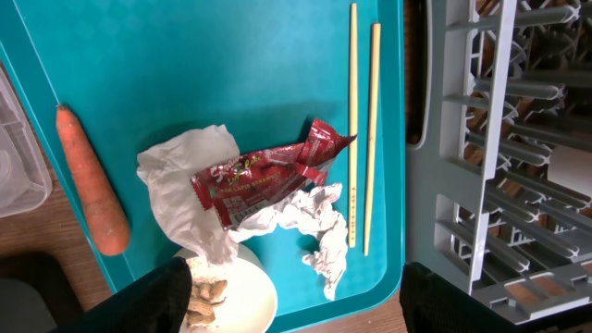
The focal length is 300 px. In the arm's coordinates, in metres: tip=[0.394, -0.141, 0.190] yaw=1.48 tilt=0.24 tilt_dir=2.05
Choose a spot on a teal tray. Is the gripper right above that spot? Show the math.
Teal tray: at (163, 67)
Spot straight below the gripper: (254, 137)
Offset right in the picture ≈ -0.070 m
Offset up in the picture ≈ 0.060 m
Picture right, in the arm's axes = (cos(yaw), sin(yaw)) = (cos(1.48), sin(1.48)) = (0.091, 0.996)
Picture up, in the arm's axes = (-sin(yaw), cos(yaw)) = (-0.996, 0.091)
Move = offset right · picture right + offset up · picture up = -0.070 · (0.091, 0.996) + 0.060 · (-0.996, 0.091) = (-0.066, -0.064) m
New position = tip + move = (0.394, -0.141) + (-0.066, -0.064) = (0.328, -0.205) m
Length of the move = √((-0.066)² + (-0.064)²) = 0.092 m
Lined up (within 0.02 m)? 0.092 ≥ 0.02, so no
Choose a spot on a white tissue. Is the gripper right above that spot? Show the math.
White tissue: at (202, 147)
Spot straight below the gripper: (254, 137)
Offset right in the picture ≈ -0.044 m
Offset up in the picture ≈ -0.004 m
Picture right, in the arm's axes = (cos(yaw), sin(yaw)) = (cos(1.48), sin(1.48)) = (0.091, 0.996)
Picture up, in the arm's axes = (-sin(yaw), cos(yaw)) = (-0.996, 0.091)
Move = offset right · picture right + offset up · picture up = -0.044 · (0.091, 0.996) + (-0.004) · (-0.996, 0.091) = (0.000, -0.044) m
New position = tip + move = (0.394, -0.141) + (0.000, -0.044) = (0.394, -0.185) m
Length of the move = √(0.000² + (-0.044)²) = 0.044 m
Lined up (within 0.02 m)? 0.044 ≥ 0.02, so no
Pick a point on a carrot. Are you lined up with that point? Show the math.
Carrot: at (104, 212)
Spot straight below the gripper: (254, 137)
Offset right in the picture ≈ -0.126 m
Offset up in the picture ≈ -0.054 m
Picture right, in the arm's axes = (cos(yaw), sin(yaw)) = (cos(1.48), sin(1.48)) = (0.091, 0.996)
Picture up, in the arm's axes = (-sin(yaw), cos(yaw)) = (-0.996, 0.091)
Move = offset right · picture right + offset up · picture up = -0.126 · (0.091, 0.996) + (-0.054) · (-0.996, 0.091) = (0.042, -0.130) m
New position = tip + move = (0.394, -0.141) + (0.042, -0.130) = (0.436, -0.271) m
Length of the move = √(0.042² + (-0.130)²) = 0.137 m
Lined up (within 0.02 m)? 0.137 ≥ 0.02, so no
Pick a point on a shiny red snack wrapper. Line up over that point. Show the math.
Shiny red snack wrapper: at (243, 184)
Spot straight below the gripper: (254, 137)
Offset right in the picture ≈ -0.011 m
Offset up in the picture ≈ -0.032 m
Picture right, in the arm's axes = (cos(yaw), sin(yaw)) = (cos(1.48), sin(1.48)) = (0.091, 0.996)
Picture up, in the arm's axes = (-sin(yaw), cos(yaw)) = (-0.996, 0.091)
Move = offset right · picture right + offset up · picture up = -0.011 · (0.091, 0.996) + (-0.032) · (-0.996, 0.091) = (0.031, -0.014) m
New position = tip + move = (0.394, -0.141) + (0.031, -0.014) = (0.425, -0.155) m
Length of the move = √(0.031² + (-0.014)²) = 0.034 m
Lined up before the move (within 0.02 m)? 0.034 ≥ 0.02, so no
